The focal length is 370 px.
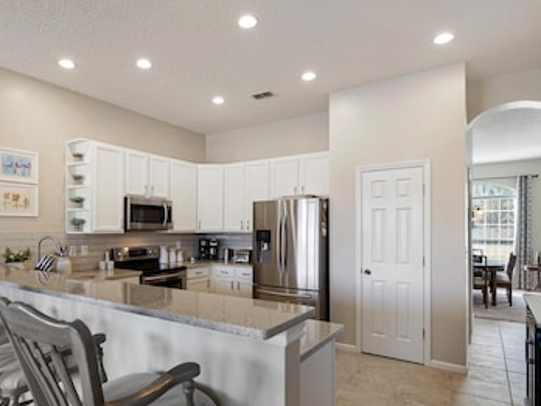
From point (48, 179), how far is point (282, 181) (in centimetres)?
289

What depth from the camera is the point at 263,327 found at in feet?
3.72

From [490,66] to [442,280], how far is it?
2179 millimetres

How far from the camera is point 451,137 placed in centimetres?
392

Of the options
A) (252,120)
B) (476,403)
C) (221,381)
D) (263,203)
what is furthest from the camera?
(252,120)

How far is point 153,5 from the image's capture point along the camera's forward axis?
103 inches

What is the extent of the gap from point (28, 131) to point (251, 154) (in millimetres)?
3182

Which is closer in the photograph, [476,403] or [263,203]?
[476,403]

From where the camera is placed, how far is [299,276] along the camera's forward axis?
14.5ft

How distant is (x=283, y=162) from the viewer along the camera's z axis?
16.8 feet

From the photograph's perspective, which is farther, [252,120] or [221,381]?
[252,120]

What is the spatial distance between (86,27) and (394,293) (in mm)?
3857

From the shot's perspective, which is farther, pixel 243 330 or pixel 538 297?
pixel 538 297

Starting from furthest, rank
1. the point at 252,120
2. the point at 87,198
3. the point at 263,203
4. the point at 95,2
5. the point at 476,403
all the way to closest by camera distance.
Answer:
the point at 252,120, the point at 263,203, the point at 87,198, the point at 476,403, the point at 95,2

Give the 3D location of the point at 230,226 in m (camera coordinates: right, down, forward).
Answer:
(-0.63, 0.35, 5.42)

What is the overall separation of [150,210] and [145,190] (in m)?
0.27

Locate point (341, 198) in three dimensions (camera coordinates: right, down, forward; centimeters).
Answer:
(78, -5, 441)

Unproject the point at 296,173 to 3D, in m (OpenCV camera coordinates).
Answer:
(0.30, -0.39, 5.01)

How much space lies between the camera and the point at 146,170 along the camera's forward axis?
474 cm

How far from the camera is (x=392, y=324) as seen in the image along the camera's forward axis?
4089mm

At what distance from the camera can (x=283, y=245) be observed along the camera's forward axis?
451 centimetres

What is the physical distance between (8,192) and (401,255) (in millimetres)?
4118

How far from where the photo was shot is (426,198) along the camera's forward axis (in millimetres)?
3972
